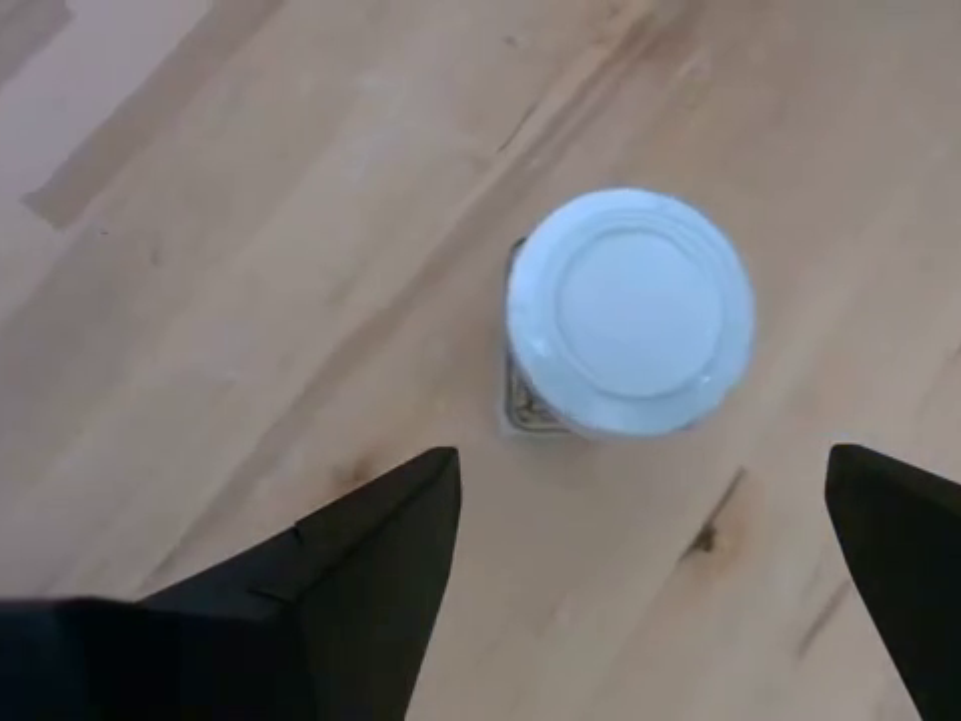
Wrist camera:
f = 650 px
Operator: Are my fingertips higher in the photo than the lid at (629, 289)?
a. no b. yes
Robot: a.
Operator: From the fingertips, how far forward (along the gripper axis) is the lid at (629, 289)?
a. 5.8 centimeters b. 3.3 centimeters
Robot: b.
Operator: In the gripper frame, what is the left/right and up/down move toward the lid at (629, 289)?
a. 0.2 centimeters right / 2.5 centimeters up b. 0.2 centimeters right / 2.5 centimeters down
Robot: a.
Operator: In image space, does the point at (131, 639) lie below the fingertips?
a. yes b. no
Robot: a.
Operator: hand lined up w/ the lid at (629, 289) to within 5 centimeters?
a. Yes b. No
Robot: a.
